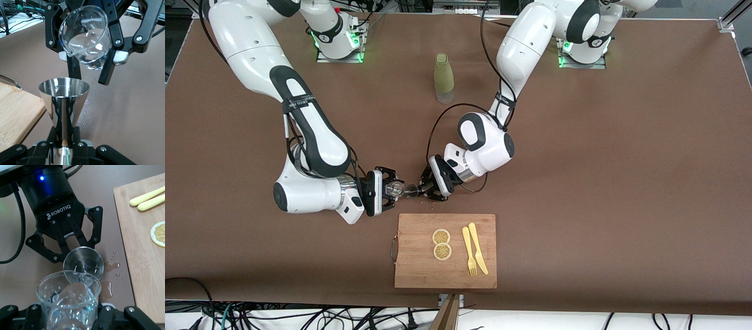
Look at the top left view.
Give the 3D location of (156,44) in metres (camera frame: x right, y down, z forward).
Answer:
(0.354, -0.181, 0.657)

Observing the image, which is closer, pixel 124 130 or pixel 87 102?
pixel 124 130

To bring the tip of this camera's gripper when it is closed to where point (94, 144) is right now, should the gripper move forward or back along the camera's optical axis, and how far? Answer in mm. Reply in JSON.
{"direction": "forward", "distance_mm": 57}

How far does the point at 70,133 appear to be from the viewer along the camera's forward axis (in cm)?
12.9

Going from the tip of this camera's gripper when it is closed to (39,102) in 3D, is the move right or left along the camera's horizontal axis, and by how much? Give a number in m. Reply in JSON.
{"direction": "left", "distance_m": 0.058}

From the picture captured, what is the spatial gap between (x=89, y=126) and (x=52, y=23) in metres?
0.181

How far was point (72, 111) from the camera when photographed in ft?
0.376

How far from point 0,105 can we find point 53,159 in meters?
0.150

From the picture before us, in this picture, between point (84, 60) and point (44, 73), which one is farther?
point (44, 73)

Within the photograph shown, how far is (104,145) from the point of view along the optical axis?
115mm

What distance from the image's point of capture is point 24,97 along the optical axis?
24.4cm

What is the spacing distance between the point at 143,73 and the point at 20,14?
0.641 meters

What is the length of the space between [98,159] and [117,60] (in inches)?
4.00

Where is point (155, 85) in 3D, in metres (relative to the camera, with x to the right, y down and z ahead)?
(0.206, 0.007, 0.389)

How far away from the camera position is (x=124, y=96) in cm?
32.5

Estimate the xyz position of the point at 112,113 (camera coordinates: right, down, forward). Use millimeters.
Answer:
(62, 64, 279)

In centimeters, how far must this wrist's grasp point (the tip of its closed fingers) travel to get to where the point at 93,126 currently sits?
9.3

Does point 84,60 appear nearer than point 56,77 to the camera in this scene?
Yes

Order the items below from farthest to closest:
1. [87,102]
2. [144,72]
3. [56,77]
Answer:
[144,72] → [56,77] → [87,102]

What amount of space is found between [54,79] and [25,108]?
0.396ft

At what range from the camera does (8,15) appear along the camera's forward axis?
0.582 meters

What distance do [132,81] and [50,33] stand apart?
0.278 m

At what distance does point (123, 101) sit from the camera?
0.313 meters

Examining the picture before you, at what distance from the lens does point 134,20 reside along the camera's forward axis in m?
0.980

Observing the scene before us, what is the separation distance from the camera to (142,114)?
0.962ft

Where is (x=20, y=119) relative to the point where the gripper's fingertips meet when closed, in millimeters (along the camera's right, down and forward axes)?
(-80, -4, 47)

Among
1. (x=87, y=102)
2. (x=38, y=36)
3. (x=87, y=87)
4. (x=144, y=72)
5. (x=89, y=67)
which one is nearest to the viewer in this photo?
(x=87, y=87)
